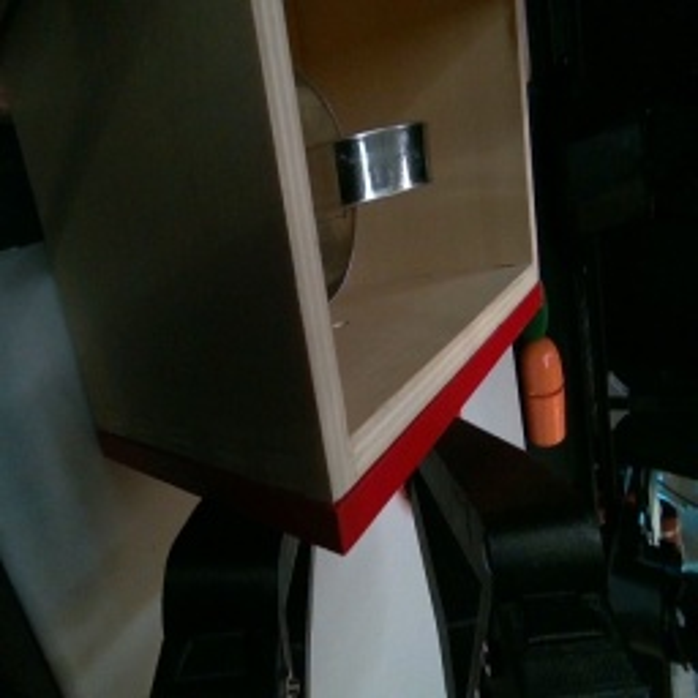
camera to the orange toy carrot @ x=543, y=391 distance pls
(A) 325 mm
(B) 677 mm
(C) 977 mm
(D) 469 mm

A

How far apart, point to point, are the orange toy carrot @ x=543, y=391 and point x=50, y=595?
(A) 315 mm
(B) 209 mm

A

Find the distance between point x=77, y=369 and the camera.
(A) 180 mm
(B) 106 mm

B

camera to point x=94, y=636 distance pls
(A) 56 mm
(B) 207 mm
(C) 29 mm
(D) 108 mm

D

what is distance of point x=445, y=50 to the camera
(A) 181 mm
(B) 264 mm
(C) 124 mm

C

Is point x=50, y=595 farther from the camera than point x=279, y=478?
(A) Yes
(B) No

A

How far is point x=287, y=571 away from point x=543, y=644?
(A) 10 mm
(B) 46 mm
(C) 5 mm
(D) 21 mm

B

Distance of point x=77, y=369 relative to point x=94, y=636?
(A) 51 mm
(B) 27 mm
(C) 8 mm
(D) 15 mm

A

